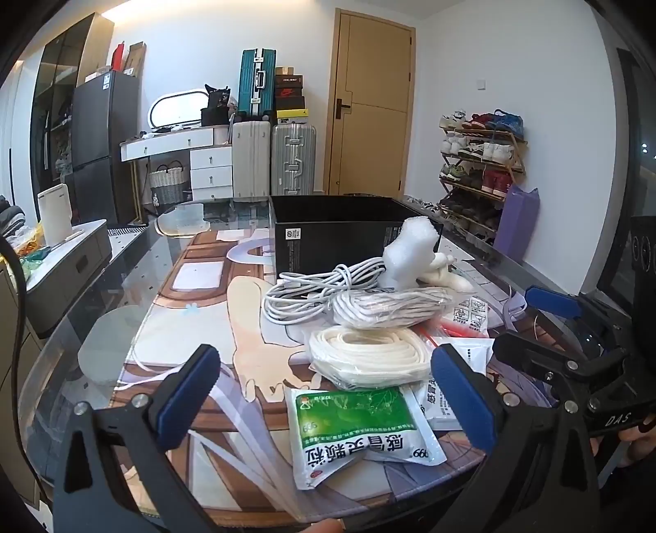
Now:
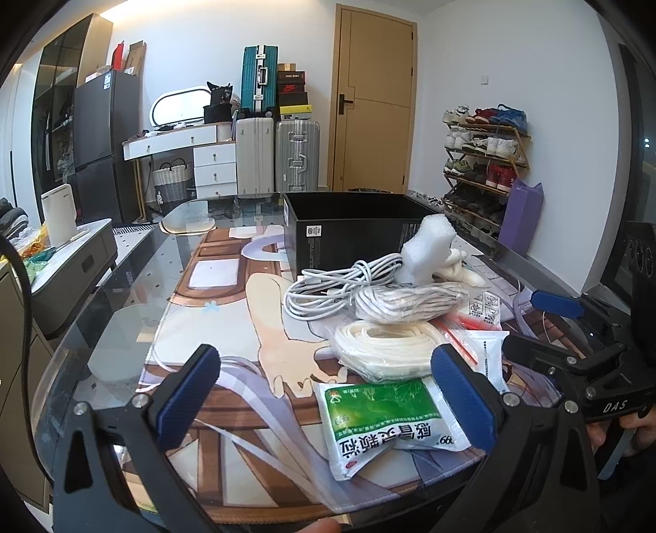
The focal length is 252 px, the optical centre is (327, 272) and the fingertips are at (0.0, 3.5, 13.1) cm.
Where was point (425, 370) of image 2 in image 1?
[401, 378]
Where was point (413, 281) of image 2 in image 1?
[395, 286]
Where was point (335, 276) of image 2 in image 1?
[314, 280]
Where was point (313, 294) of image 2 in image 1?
[292, 298]
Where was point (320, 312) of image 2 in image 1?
[298, 316]
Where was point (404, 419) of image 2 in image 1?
[375, 429]
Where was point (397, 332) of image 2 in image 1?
[374, 338]
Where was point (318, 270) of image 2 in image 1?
[297, 274]
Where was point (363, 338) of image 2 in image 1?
[337, 344]
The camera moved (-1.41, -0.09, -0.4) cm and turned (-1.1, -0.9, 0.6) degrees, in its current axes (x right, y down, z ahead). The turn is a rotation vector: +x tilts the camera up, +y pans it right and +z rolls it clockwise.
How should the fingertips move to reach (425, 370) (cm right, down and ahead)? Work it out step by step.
Match in image 1: (401, 378)
Lens distortion: too large to triangulate
Estimated depth: about 13.9 cm
Right of the camera: about 6.1 cm
Down from the camera: about 6.0 cm
From the fingertips = (right, down, depth) - fingertips = (6.1, 6.0, 13.9) - (0.0, 3.5, 13.1) = (6.1, 2.5, 0.8) cm
Between the fingers? no
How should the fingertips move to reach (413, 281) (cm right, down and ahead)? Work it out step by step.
Match in image 1: (395, 286)
Lens distortion: too large to triangulate
Estimated depth: about 21.6 cm
Right of the camera: about 7.7 cm
Down from the camera: about 0.8 cm
From the fingertips = (right, down, depth) - fingertips = (7.7, 0.8, 21.6) - (0.0, 3.5, 13.1) = (7.7, -2.7, 8.5) cm
Between the fingers? no
